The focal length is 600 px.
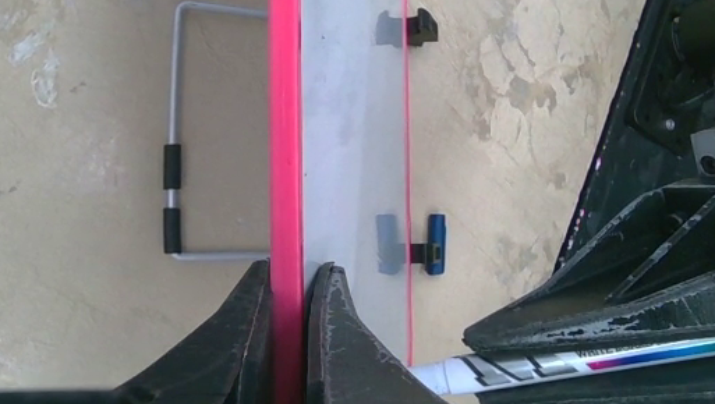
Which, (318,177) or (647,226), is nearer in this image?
(318,177)

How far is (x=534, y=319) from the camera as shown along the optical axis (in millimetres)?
159

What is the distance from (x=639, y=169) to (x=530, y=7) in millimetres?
163

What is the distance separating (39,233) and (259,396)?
0.277 meters

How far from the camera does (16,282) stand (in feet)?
1.015

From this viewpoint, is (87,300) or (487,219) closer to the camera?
(87,300)

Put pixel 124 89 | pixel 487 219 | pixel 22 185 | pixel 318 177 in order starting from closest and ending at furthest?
pixel 318 177
pixel 22 185
pixel 124 89
pixel 487 219

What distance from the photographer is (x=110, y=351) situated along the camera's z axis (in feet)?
1.082

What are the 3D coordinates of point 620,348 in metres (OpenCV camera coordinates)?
(0.063, 0.035, 0.147)

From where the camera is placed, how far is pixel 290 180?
119mm

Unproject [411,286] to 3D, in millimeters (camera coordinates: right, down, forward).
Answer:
(36, 56, 408)

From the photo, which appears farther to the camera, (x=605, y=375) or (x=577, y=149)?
(x=577, y=149)

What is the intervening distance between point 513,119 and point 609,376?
32.6cm

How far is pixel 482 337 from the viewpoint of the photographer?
0.159 m

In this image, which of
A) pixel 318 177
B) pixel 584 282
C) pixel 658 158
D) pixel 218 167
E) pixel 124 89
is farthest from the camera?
pixel 658 158

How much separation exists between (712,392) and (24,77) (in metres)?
0.331

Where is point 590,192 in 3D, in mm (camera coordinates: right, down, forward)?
(184, -8, 481)

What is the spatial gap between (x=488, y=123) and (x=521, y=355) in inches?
12.16

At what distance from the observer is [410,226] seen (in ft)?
1.349

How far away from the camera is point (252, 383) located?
0.271 ft

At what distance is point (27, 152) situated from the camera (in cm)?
31.3

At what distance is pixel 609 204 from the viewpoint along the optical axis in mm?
489

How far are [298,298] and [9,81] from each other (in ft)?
0.894
